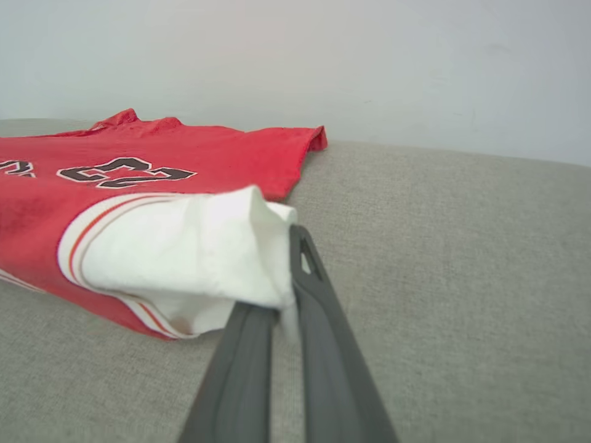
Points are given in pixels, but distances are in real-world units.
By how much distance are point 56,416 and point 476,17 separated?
22.95 inches

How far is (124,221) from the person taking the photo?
3.94 inches

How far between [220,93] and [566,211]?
1.748 ft

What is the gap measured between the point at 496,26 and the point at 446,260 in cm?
36.2

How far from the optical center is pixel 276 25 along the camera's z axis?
17.98 inches

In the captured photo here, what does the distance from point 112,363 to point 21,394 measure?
59 mm

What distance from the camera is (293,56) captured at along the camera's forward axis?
48.1cm

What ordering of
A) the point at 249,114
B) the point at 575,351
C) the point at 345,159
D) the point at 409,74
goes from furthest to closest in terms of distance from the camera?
the point at 249,114 → the point at 409,74 → the point at 345,159 → the point at 575,351

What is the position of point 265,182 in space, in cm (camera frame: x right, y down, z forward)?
(-3.0, -3.8, 29.1)

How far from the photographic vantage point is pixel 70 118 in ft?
2.338

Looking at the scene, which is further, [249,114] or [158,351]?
[249,114]

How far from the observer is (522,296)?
209 mm

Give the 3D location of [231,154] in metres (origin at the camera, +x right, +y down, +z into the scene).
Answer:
(-0.071, -0.076, 0.333)

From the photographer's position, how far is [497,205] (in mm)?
275

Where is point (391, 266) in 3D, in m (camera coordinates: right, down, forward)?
(0.071, 0.033, 0.227)

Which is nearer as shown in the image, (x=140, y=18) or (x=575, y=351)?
(x=575, y=351)

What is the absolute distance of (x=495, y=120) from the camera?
472 mm

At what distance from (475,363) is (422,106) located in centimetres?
42.0

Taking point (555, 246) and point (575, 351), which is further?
point (555, 246)

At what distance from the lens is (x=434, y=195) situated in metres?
0.287

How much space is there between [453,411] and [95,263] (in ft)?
0.615

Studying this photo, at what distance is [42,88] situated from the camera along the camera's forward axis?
2.197ft

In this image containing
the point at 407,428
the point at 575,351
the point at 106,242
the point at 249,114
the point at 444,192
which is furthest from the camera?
the point at 249,114
